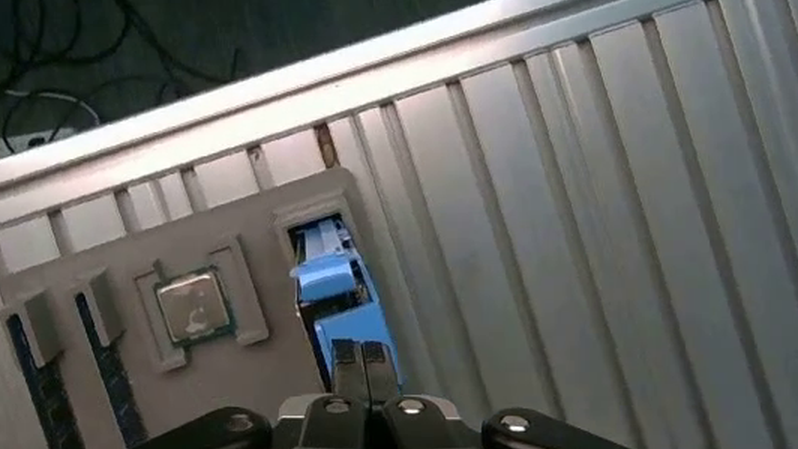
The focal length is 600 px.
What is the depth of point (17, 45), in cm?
116.0
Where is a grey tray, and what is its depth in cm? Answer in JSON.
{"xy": [228, 230], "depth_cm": 33.0}
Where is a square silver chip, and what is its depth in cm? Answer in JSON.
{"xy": [195, 304], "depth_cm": 31.8}
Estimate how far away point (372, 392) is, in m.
0.126
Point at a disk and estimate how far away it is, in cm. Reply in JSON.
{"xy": [329, 280], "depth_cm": 17.5}
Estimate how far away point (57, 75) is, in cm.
115.8
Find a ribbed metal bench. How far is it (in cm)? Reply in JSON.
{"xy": [564, 149], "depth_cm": 34.3}
